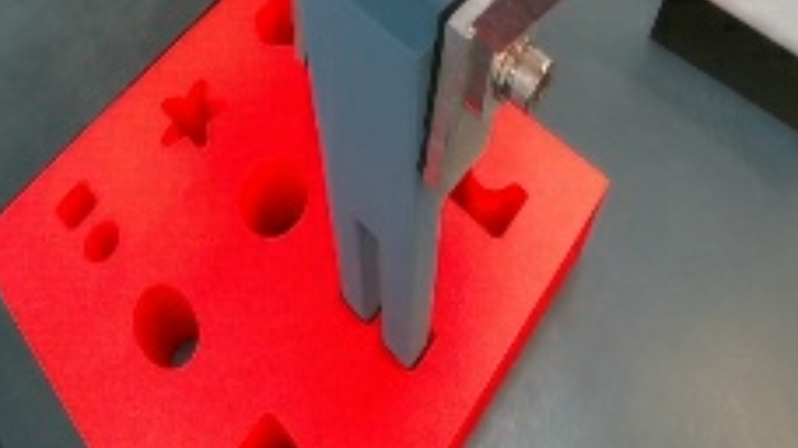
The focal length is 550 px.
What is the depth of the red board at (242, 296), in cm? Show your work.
Real span ≈ 23.5 cm
Edges: (51, 168), (461, 443)
Apparent span = √((461 − 51)² + (443 − 168)²) = 494 px
Depth = focal length × real span / apparent span = 550 × 23.5 / 494 = 26.2 cm
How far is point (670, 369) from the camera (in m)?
0.270
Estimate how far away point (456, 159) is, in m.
0.132
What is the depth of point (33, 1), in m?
0.343
